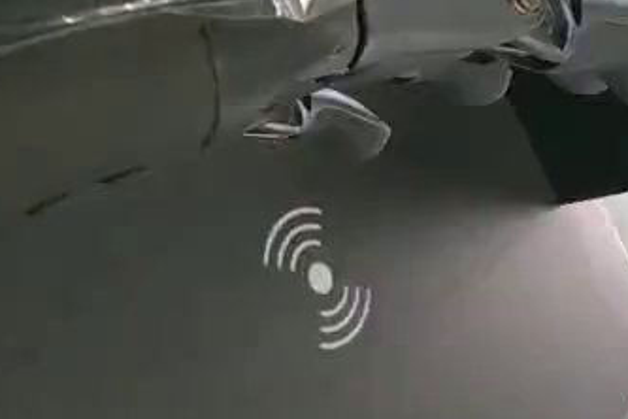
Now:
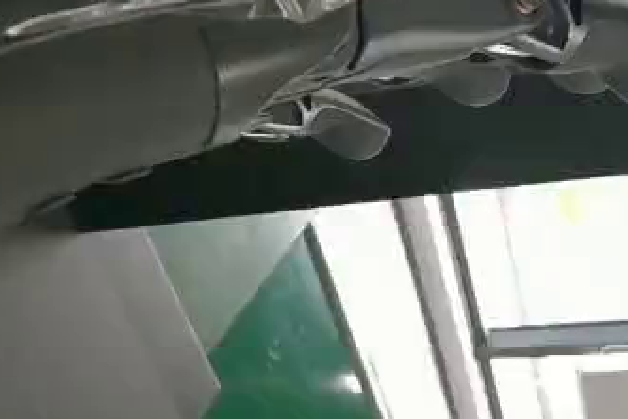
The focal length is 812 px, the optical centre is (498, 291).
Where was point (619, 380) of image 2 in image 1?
out of view
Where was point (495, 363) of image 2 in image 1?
out of view
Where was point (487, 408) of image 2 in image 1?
out of view
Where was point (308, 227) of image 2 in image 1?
out of view
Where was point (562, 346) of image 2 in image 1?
out of view
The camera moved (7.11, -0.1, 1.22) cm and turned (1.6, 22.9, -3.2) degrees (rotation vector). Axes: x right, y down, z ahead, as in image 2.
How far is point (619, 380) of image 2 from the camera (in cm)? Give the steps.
In image 1: out of view, so can't triangulate
Depth by eye ≈ 315.4 cm
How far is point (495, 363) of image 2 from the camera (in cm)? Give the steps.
In image 1: out of view, so can't triangulate
Depth by eye ≈ 363.9 cm
